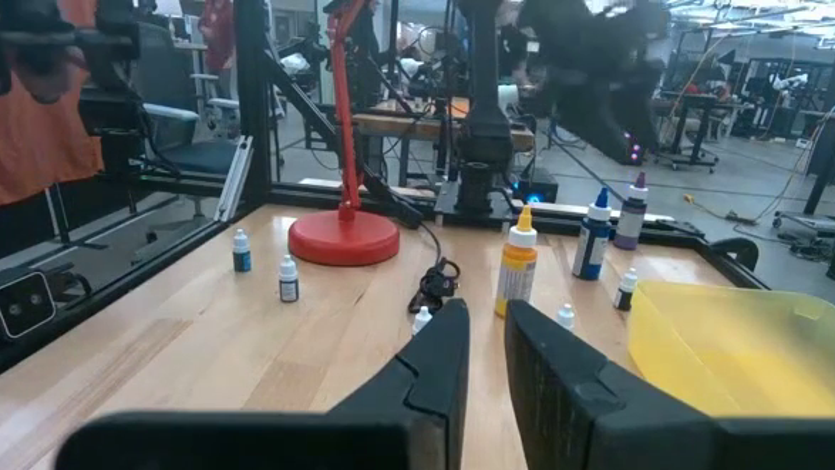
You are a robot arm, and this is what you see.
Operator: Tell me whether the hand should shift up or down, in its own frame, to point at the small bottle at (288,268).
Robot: Go down.
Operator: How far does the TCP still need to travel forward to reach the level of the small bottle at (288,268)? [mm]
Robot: About 358 millimetres, forward only.
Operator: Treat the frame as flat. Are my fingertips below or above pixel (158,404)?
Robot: The fingertips appear above pixel (158,404) in the frame.
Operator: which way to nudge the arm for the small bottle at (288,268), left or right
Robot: Confirmed: left.
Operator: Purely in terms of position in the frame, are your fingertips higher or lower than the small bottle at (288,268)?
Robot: In the frame, the fingertips appear lower than the small bottle at (288,268).
